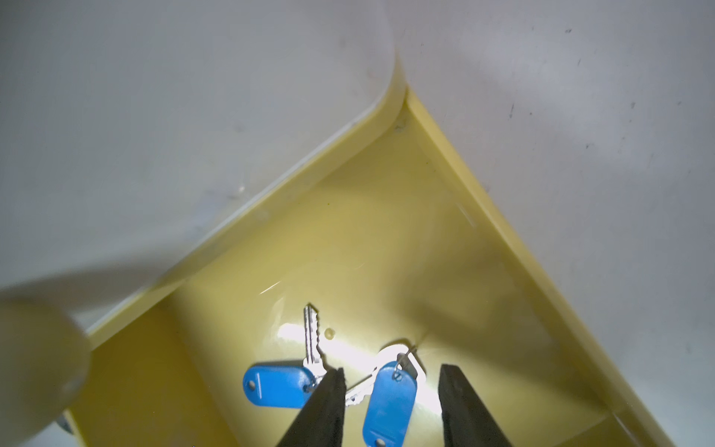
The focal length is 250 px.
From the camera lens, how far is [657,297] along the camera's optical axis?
106 millimetres

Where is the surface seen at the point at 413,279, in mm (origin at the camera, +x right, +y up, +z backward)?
(25, -24, -128)

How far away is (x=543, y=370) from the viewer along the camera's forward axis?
11.5cm

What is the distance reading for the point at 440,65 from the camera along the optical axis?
5.03 inches

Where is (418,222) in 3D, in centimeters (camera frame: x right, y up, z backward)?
(2.7, 0.3, -12.6)

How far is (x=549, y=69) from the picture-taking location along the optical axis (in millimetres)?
117

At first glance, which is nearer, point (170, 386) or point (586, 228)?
point (586, 228)

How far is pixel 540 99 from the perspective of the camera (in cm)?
11.8

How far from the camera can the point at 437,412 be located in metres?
0.126

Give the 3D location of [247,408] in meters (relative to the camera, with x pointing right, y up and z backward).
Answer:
(-0.071, -0.102, -0.151)

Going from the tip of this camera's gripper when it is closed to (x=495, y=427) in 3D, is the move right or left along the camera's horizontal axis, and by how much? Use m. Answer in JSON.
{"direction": "right", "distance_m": 0.028}

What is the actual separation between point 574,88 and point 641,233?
0.066 metres

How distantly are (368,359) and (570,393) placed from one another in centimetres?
9.3

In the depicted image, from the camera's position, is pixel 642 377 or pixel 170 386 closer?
pixel 642 377

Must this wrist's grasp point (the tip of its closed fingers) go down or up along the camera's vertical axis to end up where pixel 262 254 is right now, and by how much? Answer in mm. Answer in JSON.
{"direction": "up", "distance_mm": 37}

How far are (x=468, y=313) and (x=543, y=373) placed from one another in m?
0.040

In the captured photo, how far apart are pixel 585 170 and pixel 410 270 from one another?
0.296 feet

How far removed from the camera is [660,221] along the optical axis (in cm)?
10.6

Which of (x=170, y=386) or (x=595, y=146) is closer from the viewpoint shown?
(x=595, y=146)

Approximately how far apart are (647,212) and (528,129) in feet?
0.192

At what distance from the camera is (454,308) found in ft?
0.404

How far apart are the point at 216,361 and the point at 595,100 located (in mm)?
239

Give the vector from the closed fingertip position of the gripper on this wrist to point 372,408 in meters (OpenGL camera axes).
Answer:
(0.000, -0.038, -0.038)

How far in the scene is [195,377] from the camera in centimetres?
15.1

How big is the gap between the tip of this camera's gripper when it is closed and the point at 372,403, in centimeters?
5.2
